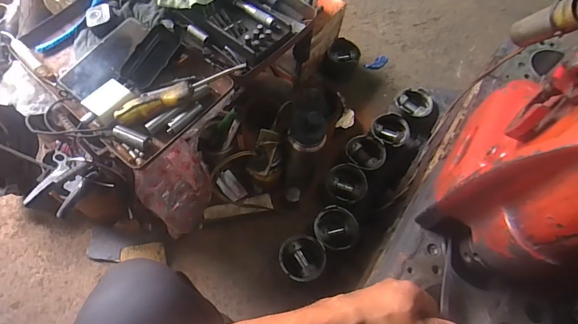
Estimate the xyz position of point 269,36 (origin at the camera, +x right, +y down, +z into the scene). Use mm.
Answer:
(-33, -206, 565)

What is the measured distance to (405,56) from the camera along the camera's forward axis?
1.116 meters

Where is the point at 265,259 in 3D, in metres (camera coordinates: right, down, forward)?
(-0.055, 0.217, 0.778)

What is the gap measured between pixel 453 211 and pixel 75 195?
0.644 meters

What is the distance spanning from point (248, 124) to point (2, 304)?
643 millimetres

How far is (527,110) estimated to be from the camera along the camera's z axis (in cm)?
37.6

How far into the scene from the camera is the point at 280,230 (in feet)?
2.634

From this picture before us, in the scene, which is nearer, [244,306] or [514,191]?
[514,191]

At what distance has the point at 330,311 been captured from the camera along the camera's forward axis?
346 mm

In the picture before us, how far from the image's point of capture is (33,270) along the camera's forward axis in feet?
2.398

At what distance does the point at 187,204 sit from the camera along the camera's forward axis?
727 mm

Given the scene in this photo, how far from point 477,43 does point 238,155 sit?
3.160 ft

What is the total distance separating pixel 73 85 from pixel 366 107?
0.737 m

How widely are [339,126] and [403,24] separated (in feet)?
1.758

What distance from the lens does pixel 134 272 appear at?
34.1cm

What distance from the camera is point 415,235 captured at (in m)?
0.509

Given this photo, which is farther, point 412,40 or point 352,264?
point 412,40

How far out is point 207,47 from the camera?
1.870ft

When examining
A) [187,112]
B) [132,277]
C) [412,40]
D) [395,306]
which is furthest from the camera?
[412,40]

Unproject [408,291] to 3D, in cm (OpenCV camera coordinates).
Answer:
(12.8, 14.1, 39.0)

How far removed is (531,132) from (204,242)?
64.1cm

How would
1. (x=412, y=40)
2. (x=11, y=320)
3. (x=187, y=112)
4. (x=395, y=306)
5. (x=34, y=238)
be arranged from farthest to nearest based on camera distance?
(x=412, y=40) > (x=34, y=238) > (x=11, y=320) > (x=187, y=112) > (x=395, y=306)

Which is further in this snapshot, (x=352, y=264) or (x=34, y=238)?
(x=34, y=238)
